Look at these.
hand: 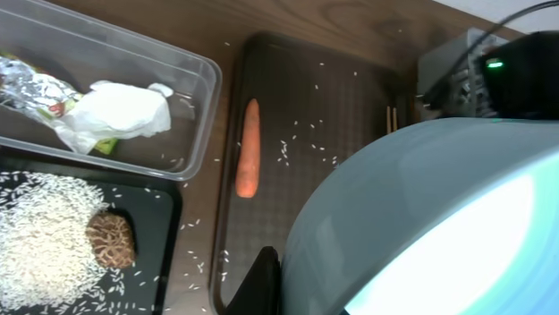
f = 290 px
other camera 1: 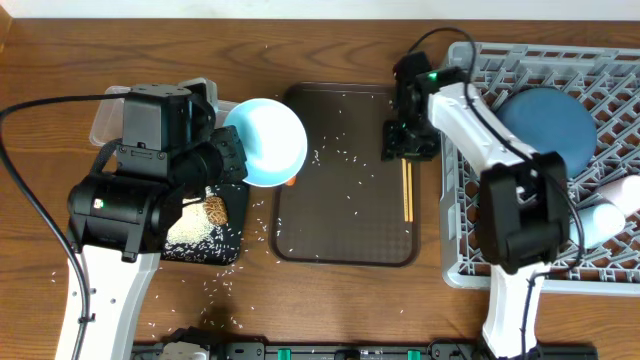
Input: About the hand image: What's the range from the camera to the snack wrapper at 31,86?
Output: 31.3 cm
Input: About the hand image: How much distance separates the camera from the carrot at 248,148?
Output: 38.0 cm
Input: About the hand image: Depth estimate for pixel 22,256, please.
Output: 29.6 cm
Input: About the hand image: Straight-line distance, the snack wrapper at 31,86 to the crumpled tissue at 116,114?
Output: 8.9 cm
